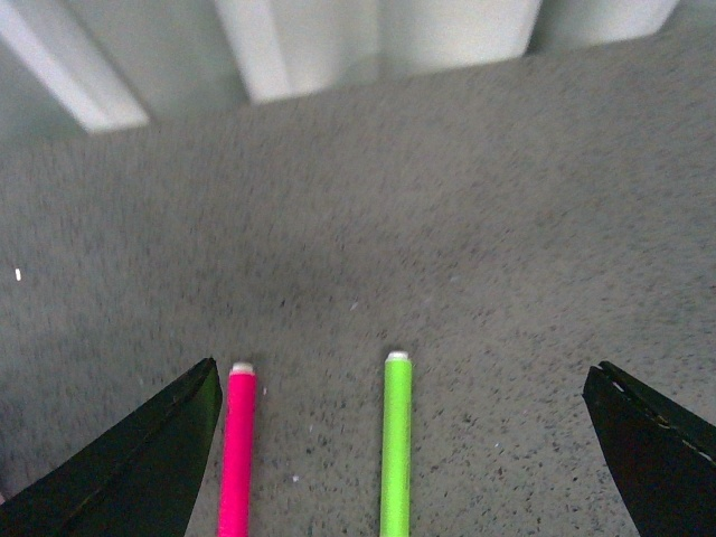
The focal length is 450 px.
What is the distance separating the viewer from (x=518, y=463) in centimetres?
24.8

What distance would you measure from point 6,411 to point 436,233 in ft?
0.983

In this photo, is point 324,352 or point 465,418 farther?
point 324,352

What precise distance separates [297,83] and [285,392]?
0.782ft

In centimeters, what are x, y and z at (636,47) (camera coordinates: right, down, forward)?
(22.8, -18.6, 36.2)

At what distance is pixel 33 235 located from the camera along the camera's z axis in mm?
327

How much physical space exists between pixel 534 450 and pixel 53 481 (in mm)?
246

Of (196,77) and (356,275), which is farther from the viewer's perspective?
(196,77)

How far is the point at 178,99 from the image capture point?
1.238 feet

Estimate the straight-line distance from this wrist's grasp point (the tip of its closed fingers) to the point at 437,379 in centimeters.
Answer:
17.9

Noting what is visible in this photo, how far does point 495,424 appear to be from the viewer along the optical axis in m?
0.257

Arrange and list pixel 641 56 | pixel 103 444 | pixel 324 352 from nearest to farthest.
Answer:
pixel 103 444 < pixel 324 352 < pixel 641 56

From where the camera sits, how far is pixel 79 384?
28.1cm

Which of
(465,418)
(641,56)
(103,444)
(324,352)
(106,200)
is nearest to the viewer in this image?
(103,444)

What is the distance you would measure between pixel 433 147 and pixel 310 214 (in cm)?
10.7

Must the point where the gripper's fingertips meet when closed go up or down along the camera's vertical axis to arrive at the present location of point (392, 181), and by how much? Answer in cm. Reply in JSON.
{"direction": "up", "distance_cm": 9.0}

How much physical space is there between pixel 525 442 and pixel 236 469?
0.534ft

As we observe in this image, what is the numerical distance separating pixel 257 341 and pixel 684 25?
42.7cm

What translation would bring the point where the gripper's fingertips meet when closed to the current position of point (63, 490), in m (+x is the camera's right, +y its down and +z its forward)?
(-0.049, 0.008, -0.039)

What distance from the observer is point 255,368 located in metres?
0.278

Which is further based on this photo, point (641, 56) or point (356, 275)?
point (641, 56)

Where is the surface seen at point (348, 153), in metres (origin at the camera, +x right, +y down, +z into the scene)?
(-0.007, -0.091, 0.338)

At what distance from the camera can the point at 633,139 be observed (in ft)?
1.077

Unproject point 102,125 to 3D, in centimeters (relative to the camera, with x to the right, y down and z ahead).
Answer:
(-20.3, -11.8, 35.0)

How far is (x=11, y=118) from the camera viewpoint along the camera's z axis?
1.225 ft

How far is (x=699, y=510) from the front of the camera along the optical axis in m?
0.070

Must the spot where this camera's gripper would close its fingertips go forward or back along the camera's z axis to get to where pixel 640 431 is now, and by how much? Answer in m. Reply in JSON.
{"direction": "back", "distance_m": 0.019}
